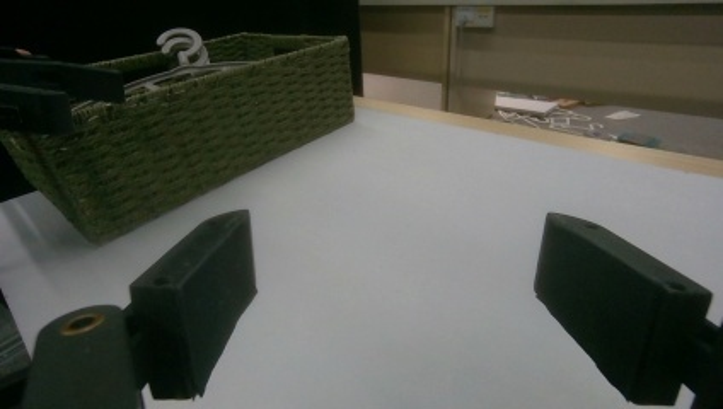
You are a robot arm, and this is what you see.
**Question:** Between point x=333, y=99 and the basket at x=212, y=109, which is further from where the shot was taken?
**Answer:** Point x=333, y=99 is the farther one.

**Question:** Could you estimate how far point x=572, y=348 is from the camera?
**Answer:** Approximately 21.8 cm.

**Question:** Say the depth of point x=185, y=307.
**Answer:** It's about 6.6 cm away.

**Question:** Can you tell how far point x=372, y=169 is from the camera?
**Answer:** Depth: 43.2 cm.

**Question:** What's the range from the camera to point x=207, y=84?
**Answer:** Estimated at 38.0 cm.

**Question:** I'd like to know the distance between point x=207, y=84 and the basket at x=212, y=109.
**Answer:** It comes to 2.6 cm.

